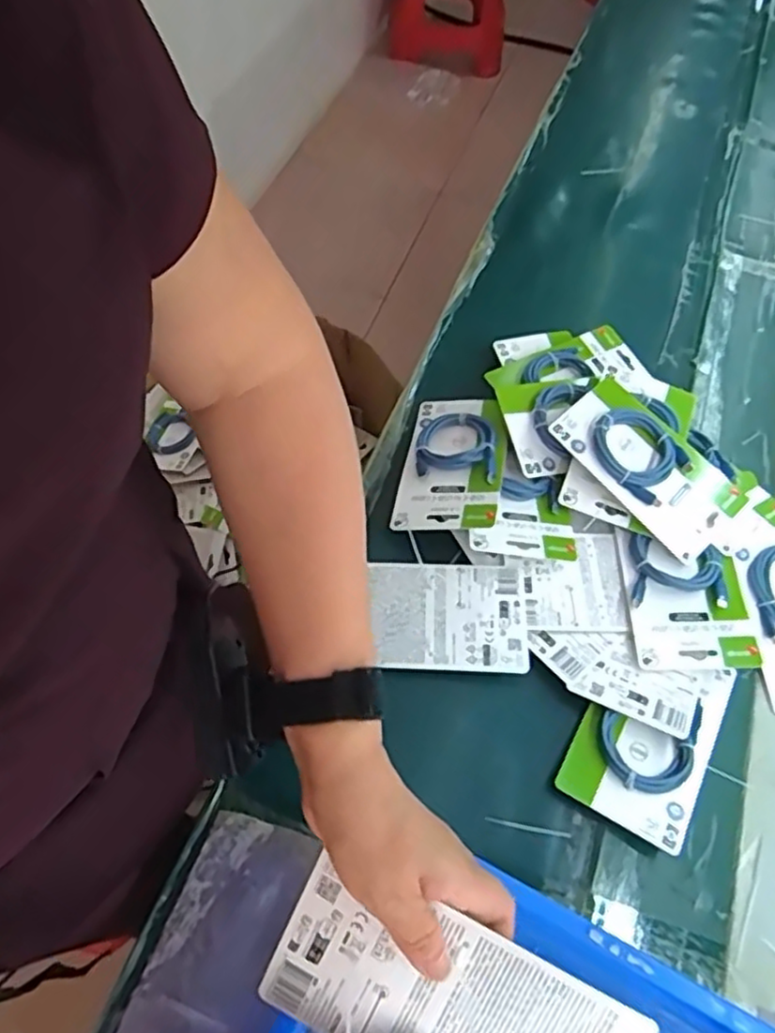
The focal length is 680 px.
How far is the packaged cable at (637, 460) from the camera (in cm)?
64.9
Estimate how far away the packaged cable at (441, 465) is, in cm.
67.8
